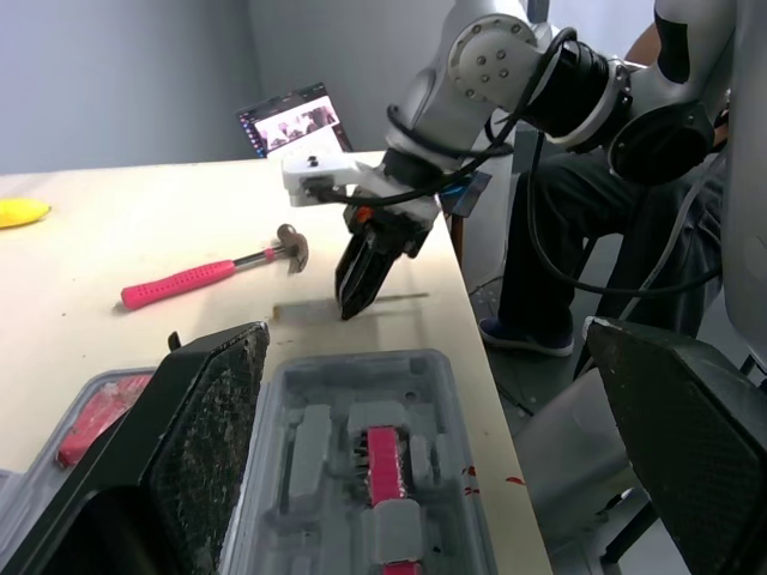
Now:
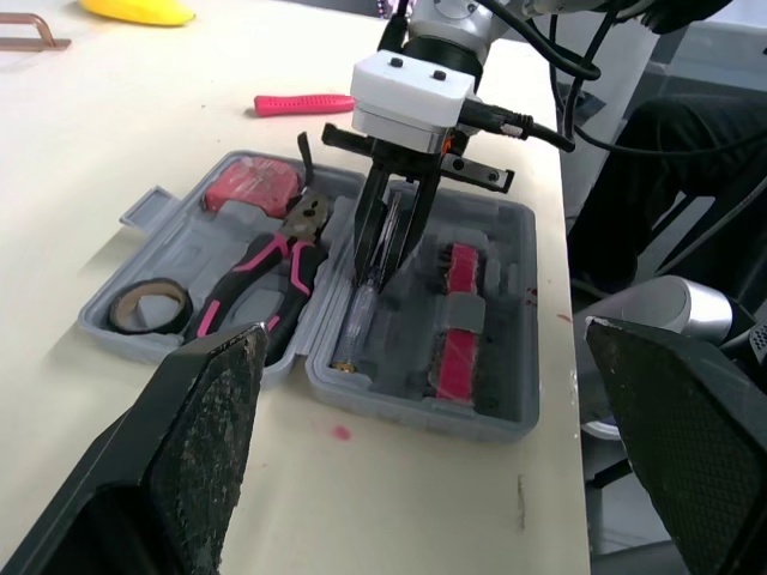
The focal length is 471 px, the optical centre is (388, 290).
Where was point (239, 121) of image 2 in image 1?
[106, 322]
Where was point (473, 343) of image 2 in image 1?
[415, 571]
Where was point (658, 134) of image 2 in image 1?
[547, 195]
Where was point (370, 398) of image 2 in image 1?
out of view
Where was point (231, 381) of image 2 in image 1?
on the gripper
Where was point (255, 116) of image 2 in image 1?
[126, 310]
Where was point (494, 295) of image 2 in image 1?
[426, 485]
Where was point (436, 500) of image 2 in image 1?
out of view
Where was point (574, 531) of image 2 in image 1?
out of view
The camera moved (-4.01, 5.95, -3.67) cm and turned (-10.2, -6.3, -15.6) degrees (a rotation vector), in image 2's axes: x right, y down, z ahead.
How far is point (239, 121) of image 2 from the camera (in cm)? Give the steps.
In image 1: (106, 322)
Lens distortion: small
Corrected for the turn = (106, 322) rotated by (10.2, 6.3, 15.6) degrees = (180, 172)
Parallax in x = 180 - 239 = -59 px
Pixels from centre = 180 - 388 = -208 px
Depth = (focal length * move right - pixels from centre * move ahead) / parallax = (471 * (-4.01) - (-208) * (-3.67)) / (-59) = (-1888.71 - 763.36) / (-59) = -2652.07 / (-59) = 45.0 cm
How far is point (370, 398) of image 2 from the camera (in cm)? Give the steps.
In image 1: out of view, so can't triangulate
Estimated depth ~ 22.3 cm
